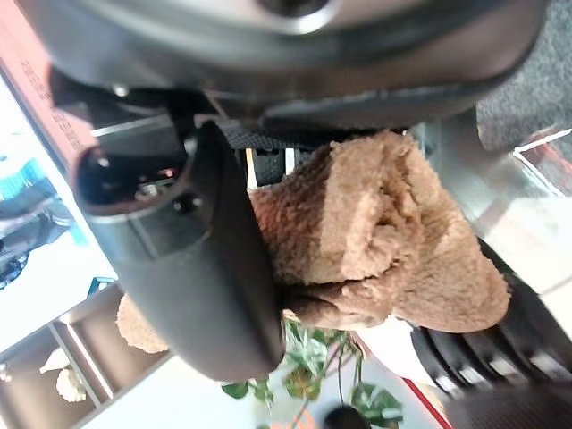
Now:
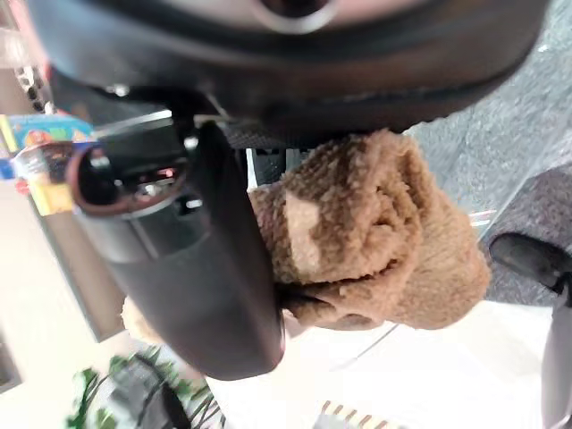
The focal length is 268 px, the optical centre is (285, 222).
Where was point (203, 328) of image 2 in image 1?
on the gripper
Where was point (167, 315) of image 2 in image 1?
on the gripper
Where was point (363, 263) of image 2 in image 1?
moved
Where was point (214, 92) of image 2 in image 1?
on the gripper
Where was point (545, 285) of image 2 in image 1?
out of view
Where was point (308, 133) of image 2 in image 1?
on the gripper
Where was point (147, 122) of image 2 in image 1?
moved
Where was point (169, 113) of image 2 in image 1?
moved
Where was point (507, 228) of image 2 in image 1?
out of view
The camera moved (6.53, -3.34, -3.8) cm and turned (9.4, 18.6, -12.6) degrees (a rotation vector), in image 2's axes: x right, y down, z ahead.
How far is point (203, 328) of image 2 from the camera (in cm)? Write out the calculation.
Match in image 1: it moves with the camera, so can't triangulate
Estimated depth ≈ 7.0 cm
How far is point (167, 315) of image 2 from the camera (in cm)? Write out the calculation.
Match in image 1: it moves with the camera, so can't triangulate
Estimated depth ≈ 6.5 cm
